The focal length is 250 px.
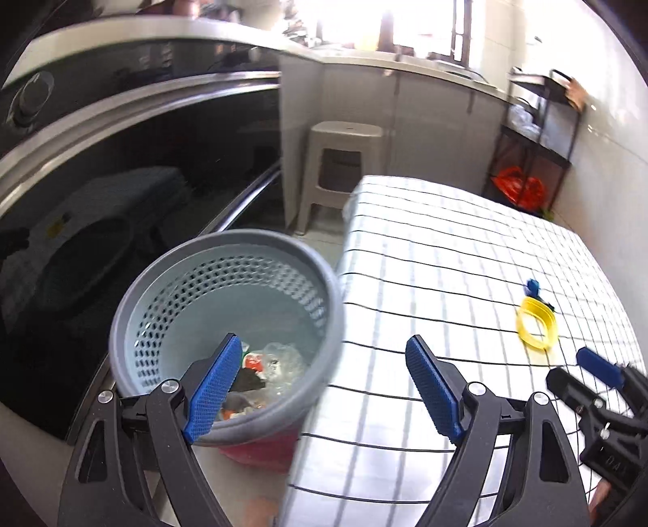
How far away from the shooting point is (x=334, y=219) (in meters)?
1.185

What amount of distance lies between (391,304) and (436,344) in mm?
68

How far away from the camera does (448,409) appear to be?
6.7 cm

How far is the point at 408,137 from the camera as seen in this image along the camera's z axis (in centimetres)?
101.4

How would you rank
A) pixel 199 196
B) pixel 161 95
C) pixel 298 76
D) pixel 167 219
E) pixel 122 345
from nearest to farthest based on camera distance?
pixel 122 345 < pixel 161 95 < pixel 167 219 < pixel 199 196 < pixel 298 76

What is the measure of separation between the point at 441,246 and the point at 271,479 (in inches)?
22.23

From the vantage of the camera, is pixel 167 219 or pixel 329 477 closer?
pixel 329 477

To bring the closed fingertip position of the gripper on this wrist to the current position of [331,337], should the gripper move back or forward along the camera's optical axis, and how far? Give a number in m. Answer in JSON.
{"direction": "forward", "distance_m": 0.074}

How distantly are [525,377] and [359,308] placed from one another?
216 millimetres

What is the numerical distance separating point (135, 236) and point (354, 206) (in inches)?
15.33

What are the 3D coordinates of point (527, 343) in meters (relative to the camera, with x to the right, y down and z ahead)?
(0.250, 0.089, 0.221)

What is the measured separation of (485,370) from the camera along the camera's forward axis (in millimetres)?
203

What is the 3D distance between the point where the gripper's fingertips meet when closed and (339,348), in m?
0.081

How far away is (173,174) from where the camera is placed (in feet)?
1.081

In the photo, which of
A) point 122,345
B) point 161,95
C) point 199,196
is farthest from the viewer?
point 199,196

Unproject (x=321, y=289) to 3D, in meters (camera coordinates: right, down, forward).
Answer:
(-0.004, 0.020, 0.274)

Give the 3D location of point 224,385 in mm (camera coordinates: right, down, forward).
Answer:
(-42, 48, 90)

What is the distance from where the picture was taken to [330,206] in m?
0.982

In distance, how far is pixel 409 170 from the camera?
1.120 metres

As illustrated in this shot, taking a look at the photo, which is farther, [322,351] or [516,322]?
[516,322]

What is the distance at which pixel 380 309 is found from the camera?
0.858ft

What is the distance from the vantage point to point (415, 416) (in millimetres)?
176

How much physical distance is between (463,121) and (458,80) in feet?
0.678

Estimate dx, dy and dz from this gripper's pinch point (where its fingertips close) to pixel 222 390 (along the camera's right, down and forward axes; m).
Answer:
(-0.042, 0.014, -0.043)

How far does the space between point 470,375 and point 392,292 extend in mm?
131

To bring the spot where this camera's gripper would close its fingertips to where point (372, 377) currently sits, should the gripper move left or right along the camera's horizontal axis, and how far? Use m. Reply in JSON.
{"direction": "right", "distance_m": 0.043}

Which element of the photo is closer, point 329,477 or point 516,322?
point 329,477
